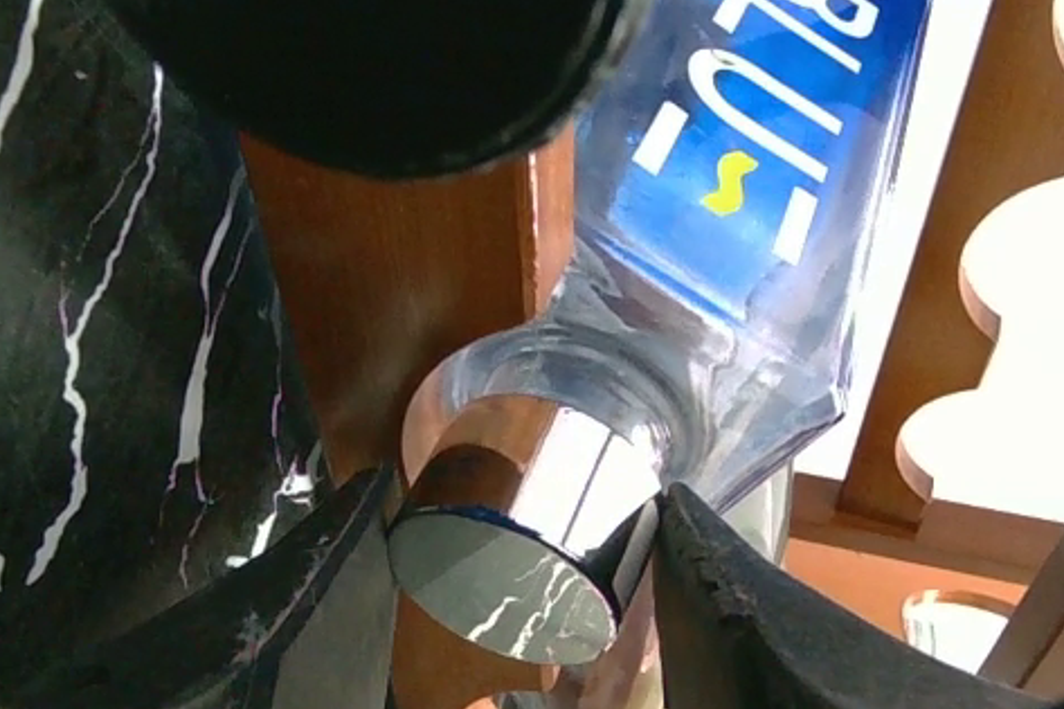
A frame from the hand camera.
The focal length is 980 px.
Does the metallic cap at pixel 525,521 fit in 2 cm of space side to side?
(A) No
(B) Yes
(A)
